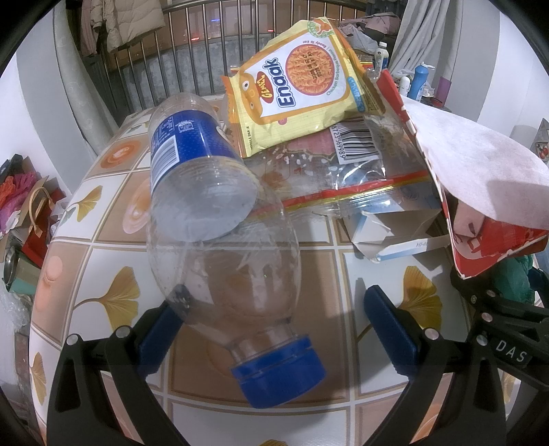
Q: What's the depth of point <245, 50> in this frame, in m? A rough figure will do. Tell me briefly.
A: 1.4 m.
Q: Now find how far point <223, 59> is from point <123, 100>. I need it in m. A rough figure will do. Tell me briefly.
A: Just about 1.1 m.
Q: Roughly how far is point <218, 88> from point <245, 50> in the actual scene, in m? A rough figure will do. Tell me briefly.
A: Close to 0.5 m.
Q: From where this photo was taken, how far away is point <218, 88>, in m? A rough figure will do. Tell me briefly.
A: I'd say 1.7 m.
Q: Checking: how far is point <223, 59> from my camera right now, in m? A rough figure will do. Tell me briefly.
A: Depth: 1.4 m.
Q: Give the depth of point <202, 65> relative to the camera. I need it in m. A rough figure will do. Tell me briefly.
A: Around 1.4 m.
